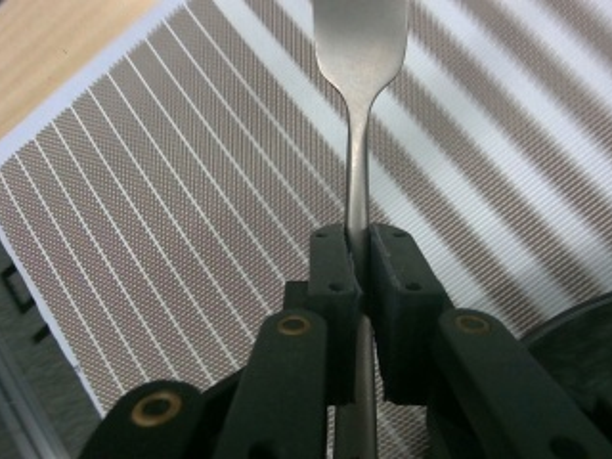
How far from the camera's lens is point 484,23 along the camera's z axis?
0.560 feet

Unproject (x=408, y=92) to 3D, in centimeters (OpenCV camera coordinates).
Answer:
(4.4, -5.9, 17.6)

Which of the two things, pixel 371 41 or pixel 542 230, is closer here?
pixel 371 41

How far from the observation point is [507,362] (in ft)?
0.194

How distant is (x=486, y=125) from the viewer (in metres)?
0.166

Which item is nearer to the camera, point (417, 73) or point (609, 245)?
point (609, 245)

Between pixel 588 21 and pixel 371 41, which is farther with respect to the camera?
pixel 588 21

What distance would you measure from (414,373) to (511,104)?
0.436 ft

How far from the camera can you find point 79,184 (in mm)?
209

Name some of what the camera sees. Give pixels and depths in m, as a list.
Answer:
- striped mat (157, 220): 0.196 m
- slim metal fork (360, 144): 0.093 m

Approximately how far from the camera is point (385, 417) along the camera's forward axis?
6.35 inches

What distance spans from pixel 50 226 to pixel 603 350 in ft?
0.789

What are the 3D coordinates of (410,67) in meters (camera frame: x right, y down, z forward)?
(0.045, -0.070, 0.177)

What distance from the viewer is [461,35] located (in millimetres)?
173

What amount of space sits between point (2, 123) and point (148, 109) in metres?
0.114

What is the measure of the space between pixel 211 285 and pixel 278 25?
0.124m

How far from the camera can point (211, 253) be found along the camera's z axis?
0.616 ft

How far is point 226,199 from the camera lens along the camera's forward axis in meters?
0.189
